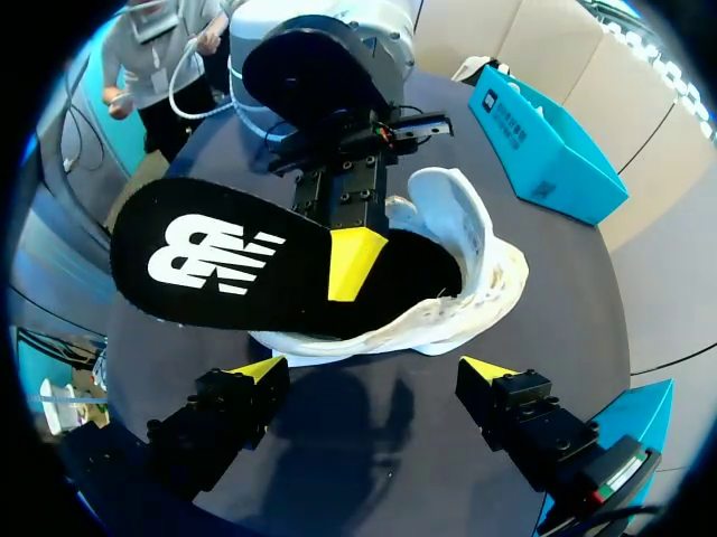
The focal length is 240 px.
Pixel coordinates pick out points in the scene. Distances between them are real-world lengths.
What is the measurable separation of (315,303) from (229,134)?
42.3 cm

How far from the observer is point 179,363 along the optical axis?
0.591 ft

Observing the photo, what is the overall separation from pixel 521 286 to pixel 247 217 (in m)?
0.247

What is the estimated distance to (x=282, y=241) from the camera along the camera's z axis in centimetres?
9.1

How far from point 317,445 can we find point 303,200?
21.5cm

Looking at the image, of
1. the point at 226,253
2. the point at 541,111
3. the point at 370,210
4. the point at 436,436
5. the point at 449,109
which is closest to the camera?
the point at 226,253

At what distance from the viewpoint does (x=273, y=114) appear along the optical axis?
35.4cm

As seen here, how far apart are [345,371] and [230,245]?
17.6cm

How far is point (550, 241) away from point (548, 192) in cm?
8.9

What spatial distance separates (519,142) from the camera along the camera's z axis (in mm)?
322

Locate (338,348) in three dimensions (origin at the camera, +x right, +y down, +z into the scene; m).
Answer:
(-0.020, 0.041, 0.125)

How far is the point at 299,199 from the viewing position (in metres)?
0.148

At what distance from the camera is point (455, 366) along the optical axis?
226 mm

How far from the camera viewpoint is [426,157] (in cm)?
34.6

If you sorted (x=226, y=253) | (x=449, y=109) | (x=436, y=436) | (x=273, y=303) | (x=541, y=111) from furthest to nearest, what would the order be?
(x=449, y=109), (x=541, y=111), (x=436, y=436), (x=273, y=303), (x=226, y=253)

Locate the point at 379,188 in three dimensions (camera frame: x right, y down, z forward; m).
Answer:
(0.003, -0.048, 0.124)

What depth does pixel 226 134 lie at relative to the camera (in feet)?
1.050

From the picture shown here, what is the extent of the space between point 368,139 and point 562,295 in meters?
0.362

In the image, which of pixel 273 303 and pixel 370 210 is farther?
pixel 370 210

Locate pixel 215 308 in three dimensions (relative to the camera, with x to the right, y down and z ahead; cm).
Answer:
(-5.4, 1.1, 6.7)

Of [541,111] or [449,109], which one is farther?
[449,109]

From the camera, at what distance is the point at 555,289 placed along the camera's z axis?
28.6 centimetres
